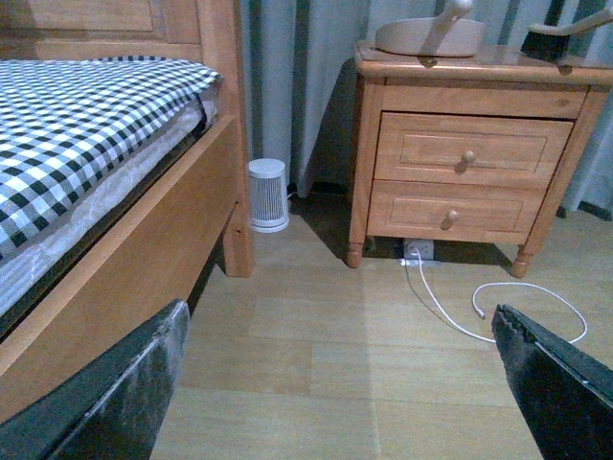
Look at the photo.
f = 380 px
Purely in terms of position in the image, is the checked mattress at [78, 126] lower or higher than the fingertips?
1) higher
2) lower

1

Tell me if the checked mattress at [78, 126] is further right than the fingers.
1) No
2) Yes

1

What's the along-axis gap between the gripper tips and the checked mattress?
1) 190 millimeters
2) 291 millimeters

2

